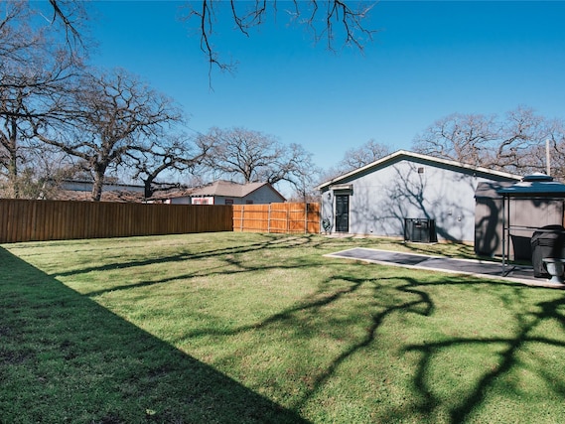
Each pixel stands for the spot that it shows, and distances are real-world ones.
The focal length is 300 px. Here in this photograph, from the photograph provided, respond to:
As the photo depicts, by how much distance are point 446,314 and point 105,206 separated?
15.5 m

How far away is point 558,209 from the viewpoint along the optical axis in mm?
8182

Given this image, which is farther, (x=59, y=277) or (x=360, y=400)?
(x=59, y=277)

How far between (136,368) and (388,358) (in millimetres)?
2224

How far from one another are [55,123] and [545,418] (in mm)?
12120

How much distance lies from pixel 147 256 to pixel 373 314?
6911mm

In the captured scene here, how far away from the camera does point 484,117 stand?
3131 cm

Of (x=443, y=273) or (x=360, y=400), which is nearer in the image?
(x=360, y=400)

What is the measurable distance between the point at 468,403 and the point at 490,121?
120ft

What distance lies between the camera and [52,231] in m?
12.8

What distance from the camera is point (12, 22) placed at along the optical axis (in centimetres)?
865

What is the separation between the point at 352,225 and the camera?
626 inches

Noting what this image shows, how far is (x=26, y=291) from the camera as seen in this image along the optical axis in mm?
4639

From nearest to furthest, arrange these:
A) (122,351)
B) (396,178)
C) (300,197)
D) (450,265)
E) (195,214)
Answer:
(122,351)
(450,265)
(396,178)
(195,214)
(300,197)

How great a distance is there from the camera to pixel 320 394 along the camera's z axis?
7.26 ft

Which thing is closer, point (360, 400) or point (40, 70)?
point (360, 400)

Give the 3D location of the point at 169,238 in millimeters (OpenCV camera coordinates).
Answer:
(-5558, 1317, 14515)

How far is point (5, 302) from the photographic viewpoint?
13.3 ft

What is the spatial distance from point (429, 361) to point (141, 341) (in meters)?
2.77

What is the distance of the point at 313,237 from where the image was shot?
1501 centimetres

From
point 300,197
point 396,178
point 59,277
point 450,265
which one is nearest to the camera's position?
point 59,277

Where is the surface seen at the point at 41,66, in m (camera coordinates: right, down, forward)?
(-7.53, -4.55, 9.17)

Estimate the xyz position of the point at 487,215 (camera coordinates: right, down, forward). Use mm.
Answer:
(6215, 123, 9170)
